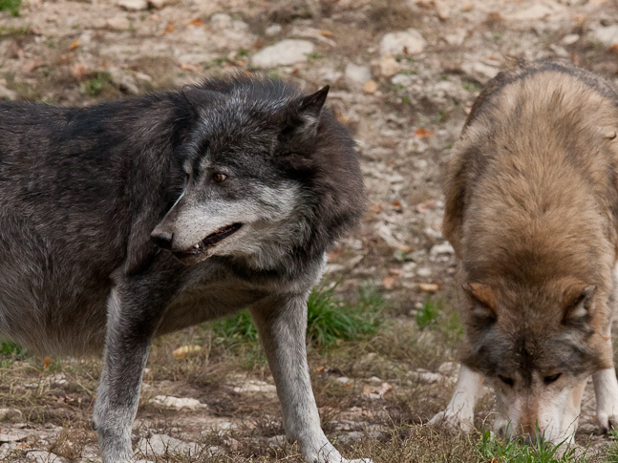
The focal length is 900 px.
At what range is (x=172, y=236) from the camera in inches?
173

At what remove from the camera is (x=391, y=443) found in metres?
5.17

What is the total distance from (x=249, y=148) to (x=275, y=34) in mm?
7104

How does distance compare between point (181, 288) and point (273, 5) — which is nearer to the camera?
point (181, 288)

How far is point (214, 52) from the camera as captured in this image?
37.1 ft

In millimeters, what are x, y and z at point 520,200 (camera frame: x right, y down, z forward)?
(1271, -184, 5395)

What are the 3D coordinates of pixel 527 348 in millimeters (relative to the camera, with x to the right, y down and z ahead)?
(1223, 657, 4999)

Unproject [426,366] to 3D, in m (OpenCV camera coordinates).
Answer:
(0.96, 1.10, 7.32)

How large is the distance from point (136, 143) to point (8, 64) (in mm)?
6430

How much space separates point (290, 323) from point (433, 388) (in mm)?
1744

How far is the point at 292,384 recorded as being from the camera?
536 cm

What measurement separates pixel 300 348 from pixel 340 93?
241 inches

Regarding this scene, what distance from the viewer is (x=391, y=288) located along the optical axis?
9.08 m

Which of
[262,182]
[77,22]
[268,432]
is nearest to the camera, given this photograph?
[262,182]

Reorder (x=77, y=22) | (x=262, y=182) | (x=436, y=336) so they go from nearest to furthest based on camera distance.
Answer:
(x=262, y=182) < (x=436, y=336) < (x=77, y=22)

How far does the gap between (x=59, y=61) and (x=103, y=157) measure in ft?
20.2

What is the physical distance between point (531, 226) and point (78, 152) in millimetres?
2650

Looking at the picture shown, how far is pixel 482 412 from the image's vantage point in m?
5.93

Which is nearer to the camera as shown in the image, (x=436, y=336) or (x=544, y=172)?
(x=544, y=172)

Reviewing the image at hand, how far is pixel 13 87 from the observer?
34.0 feet

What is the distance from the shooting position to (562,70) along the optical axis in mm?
6716

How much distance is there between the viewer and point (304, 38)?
11545mm

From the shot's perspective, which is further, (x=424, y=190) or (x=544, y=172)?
(x=424, y=190)
